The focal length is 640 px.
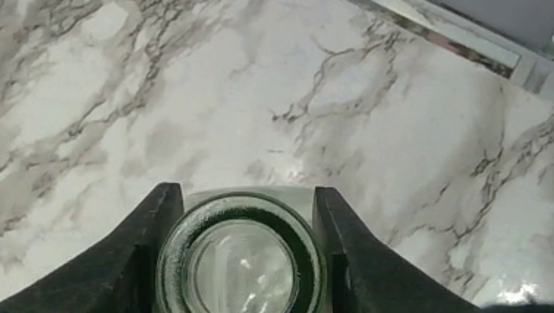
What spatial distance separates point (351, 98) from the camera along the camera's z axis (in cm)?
38.3

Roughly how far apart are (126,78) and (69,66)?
0.130 feet

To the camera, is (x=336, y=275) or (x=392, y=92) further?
(x=392, y=92)

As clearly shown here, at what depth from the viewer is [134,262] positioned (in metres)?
0.099

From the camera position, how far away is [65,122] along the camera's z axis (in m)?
0.398

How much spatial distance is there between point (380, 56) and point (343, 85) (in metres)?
0.029

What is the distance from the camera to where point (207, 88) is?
0.393 meters

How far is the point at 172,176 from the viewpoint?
15.11 inches

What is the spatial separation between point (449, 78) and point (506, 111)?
38mm

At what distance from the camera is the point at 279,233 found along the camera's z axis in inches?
4.41

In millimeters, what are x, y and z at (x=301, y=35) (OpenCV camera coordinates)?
(15, -76, 394)

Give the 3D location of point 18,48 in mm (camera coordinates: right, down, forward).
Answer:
(-170, -71, 412)

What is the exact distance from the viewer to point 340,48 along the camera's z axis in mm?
390

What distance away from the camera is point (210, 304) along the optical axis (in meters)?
0.111

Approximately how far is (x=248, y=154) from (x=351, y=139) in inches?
2.43

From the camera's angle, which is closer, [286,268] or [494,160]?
[286,268]

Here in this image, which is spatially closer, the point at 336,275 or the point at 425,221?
the point at 336,275

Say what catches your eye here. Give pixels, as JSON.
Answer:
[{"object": "clear wine bottle", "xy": [241, 277]}]
